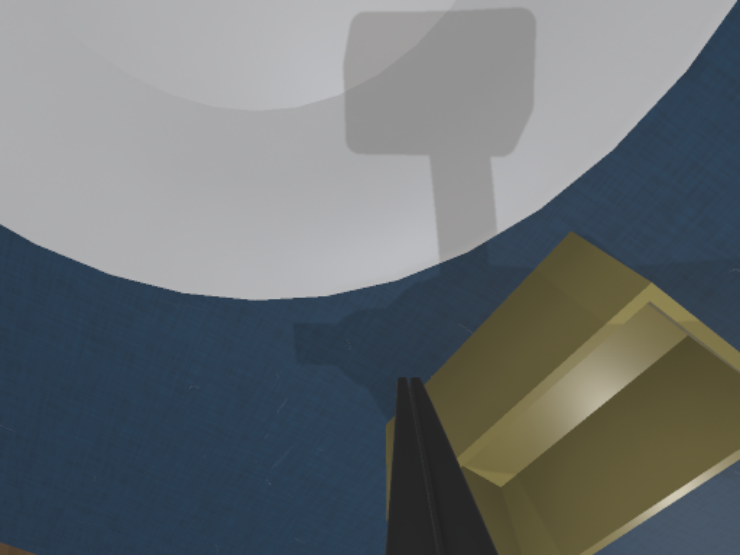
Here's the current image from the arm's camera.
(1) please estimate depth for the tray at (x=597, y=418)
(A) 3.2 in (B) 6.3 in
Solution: B
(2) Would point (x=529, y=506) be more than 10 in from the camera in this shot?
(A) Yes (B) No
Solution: B
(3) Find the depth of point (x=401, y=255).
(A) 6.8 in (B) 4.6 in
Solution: B
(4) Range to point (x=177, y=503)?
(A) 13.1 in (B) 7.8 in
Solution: B
